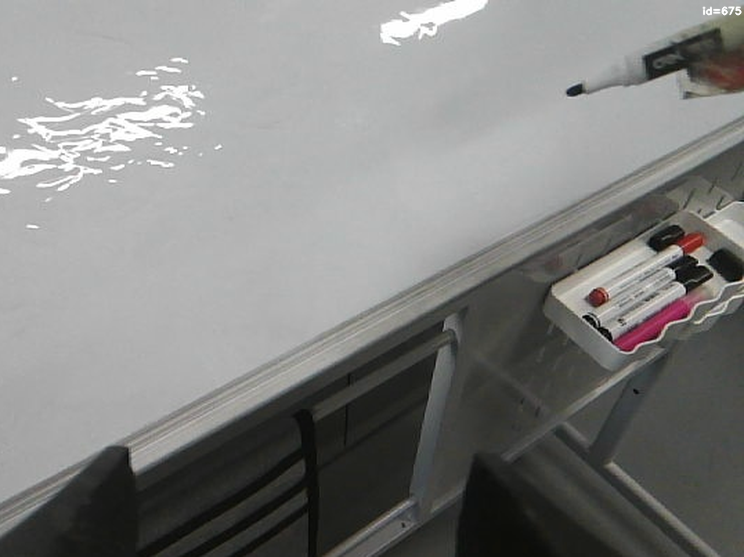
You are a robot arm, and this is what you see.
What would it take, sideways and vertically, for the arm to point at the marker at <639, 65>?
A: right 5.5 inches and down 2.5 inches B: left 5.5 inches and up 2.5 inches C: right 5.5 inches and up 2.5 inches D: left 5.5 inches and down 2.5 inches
C: right 5.5 inches and up 2.5 inches
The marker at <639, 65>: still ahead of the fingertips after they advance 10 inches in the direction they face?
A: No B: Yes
A: No
